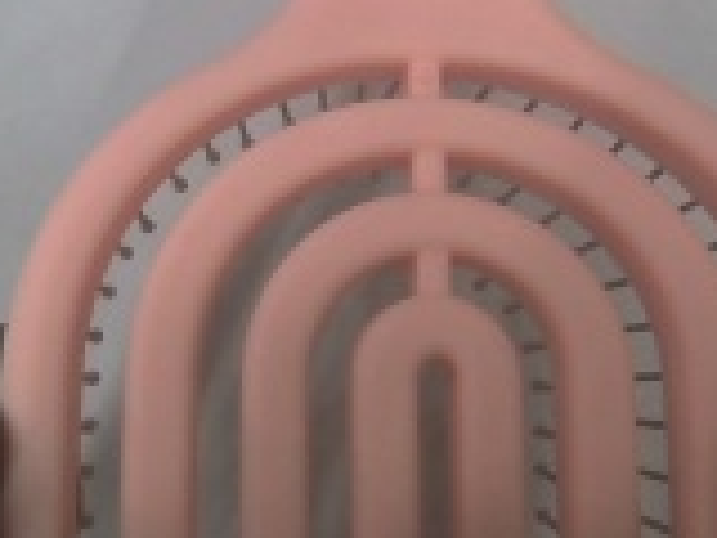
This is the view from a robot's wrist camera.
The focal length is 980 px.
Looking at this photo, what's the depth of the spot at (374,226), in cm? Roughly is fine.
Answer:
9 centimeters
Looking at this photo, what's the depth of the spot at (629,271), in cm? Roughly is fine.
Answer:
9 centimeters
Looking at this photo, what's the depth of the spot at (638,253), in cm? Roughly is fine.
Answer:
9 centimeters
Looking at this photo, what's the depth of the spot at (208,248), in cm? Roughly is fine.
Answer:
8 centimeters
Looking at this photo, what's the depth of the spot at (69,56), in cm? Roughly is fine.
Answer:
13 centimeters
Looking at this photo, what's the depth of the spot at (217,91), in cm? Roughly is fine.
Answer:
8 centimeters
